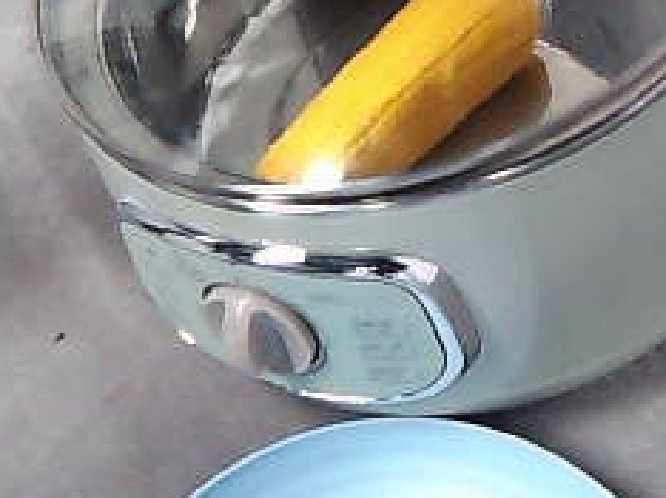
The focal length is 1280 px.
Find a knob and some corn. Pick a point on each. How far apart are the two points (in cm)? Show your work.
Knob: pixel (263, 337), depth: about 39.3 cm
Corn: pixel (459, 38), depth: about 44.1 cm
Gap in the image plane: about 12.3 cm
Depth gap = 44.1 - 39.3 = 4.8 cm
Distance = sqrt(gap in the image plane^2 + depth gap^2) = sqrt(12.3^2 + 4.8^2) = 13.2 cm
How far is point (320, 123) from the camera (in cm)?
43.7
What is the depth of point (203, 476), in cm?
47.5
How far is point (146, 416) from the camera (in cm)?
49.7
